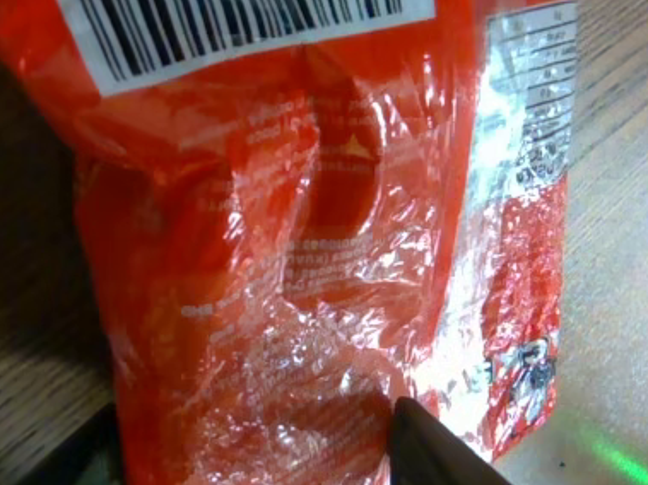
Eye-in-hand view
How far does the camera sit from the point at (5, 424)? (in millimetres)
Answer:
about 89 mm
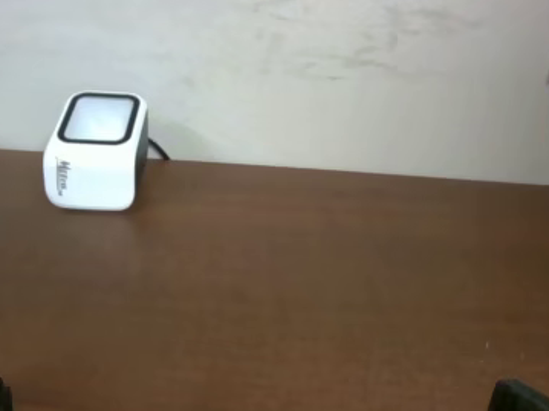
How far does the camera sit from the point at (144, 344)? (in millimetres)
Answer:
about 336 mm
